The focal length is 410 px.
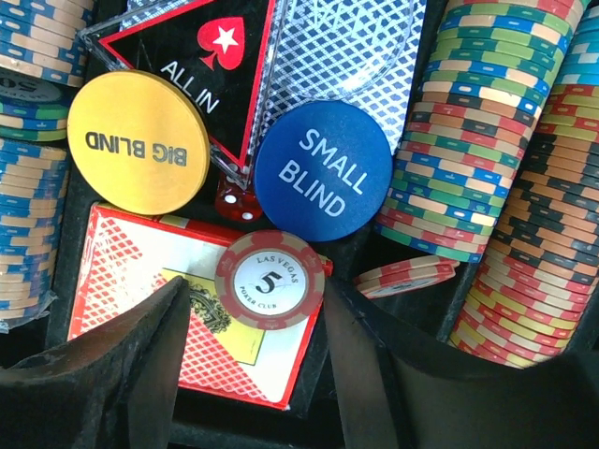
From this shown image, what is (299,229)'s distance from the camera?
0.472ft

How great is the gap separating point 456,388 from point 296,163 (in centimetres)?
9.8

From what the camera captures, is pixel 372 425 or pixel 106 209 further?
pixel 106 209

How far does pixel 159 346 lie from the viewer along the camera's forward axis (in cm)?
9.6

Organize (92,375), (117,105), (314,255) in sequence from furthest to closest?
(314,255) > (117,105) > (92,375)

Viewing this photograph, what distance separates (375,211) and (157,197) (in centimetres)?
7.6

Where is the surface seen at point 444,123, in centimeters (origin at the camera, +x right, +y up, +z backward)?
(4.5, 3.2, -13.1)

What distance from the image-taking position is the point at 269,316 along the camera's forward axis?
0.148 meters

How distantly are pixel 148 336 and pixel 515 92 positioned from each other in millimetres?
123

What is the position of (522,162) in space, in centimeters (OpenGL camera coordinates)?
(8.0, 2.2, -15.1)

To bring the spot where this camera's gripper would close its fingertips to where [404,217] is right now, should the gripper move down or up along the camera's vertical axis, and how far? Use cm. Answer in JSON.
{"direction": "up", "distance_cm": 2.4}

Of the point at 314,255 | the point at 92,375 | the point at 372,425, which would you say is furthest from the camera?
the point at 314,255

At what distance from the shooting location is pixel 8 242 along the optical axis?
0.122 meters

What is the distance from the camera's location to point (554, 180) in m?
0.141

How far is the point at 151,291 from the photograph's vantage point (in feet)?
0.483

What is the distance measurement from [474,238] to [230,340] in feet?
0.310

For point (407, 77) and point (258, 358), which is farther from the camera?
point (258, 358)

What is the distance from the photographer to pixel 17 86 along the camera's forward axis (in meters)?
0.117

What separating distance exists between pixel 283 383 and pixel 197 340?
3.9cm

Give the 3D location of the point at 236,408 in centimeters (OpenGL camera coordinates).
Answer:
(-2.6, -7.5, -16.3)

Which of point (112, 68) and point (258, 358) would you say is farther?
point (258, 358)

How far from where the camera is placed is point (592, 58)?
0.136 meters

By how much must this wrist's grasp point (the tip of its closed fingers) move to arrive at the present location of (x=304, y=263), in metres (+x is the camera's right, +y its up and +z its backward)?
(0.017, 0.008, 0.005)

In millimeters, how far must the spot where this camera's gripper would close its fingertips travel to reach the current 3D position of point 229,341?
28

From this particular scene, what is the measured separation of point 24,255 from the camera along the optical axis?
12.7cm

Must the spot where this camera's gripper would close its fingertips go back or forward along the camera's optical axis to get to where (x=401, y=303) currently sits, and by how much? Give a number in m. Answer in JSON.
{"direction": "forward", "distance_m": 0.032}

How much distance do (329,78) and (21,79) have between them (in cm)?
9.7
